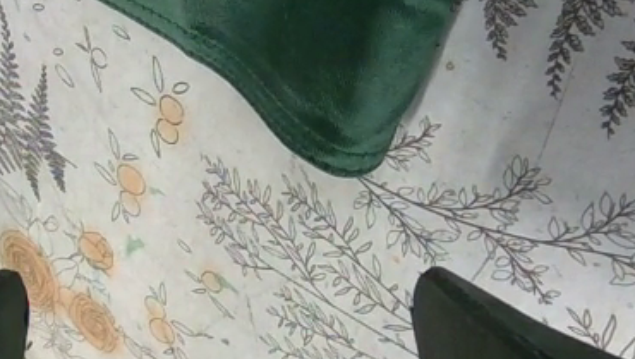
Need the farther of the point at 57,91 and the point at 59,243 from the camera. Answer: The point at 59,243.
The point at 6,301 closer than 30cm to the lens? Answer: Yep.
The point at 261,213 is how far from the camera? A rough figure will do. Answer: 21cm.
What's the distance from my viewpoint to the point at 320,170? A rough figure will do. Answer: 20cm.
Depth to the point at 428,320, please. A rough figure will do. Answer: 14cm.
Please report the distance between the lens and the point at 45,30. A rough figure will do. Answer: 24cm.
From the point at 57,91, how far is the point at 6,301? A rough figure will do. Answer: 13cm.
